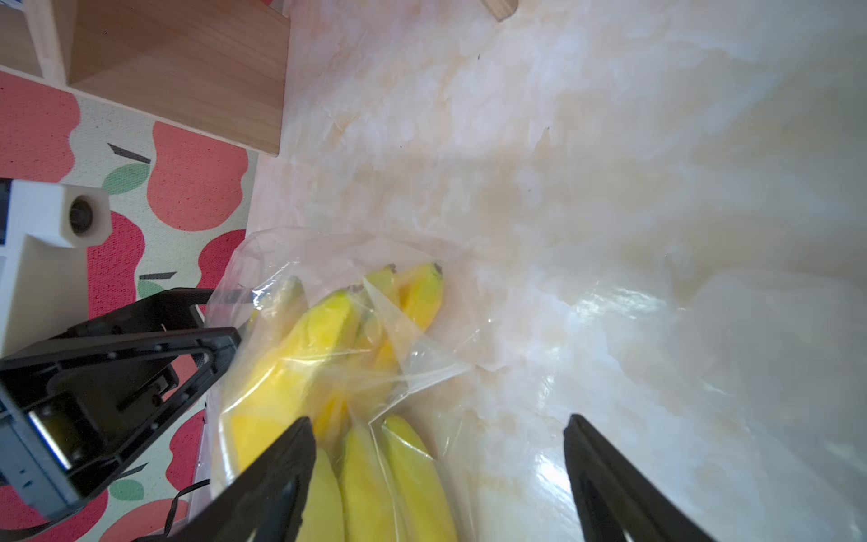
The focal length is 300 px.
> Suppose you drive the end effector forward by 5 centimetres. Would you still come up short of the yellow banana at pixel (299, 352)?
Yes
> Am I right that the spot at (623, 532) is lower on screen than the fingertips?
Yes.
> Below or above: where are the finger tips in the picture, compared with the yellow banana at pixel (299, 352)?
In the picture, the finger tips are below the yellow banana at pixel (299, 352).
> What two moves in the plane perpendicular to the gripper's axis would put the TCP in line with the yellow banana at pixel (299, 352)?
Go 76 millimetres left and 29 millimetres down.
